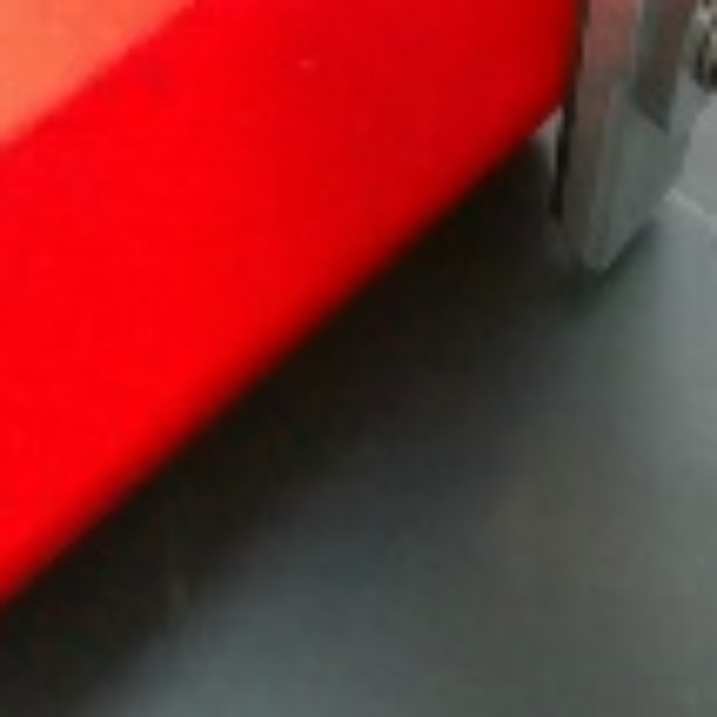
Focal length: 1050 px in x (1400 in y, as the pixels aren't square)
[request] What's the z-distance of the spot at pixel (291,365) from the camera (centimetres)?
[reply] 13.2 centimetres, roughly.
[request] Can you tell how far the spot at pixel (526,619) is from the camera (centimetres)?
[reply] I'd estimate 11.6 centimetres.
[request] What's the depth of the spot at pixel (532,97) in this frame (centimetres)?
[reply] 13.7 centimetres or so.
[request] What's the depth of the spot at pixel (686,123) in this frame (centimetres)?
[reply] 13.2 centimetres or so.
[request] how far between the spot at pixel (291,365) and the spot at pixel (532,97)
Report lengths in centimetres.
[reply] ~4.1 centimetres
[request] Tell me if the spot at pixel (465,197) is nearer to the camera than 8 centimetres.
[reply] No.
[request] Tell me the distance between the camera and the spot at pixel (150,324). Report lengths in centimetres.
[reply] It's roughly 11.3 centimetres from the lens.
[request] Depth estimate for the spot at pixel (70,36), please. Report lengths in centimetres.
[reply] Roughly 10.5 centimetres from the viewpoint.
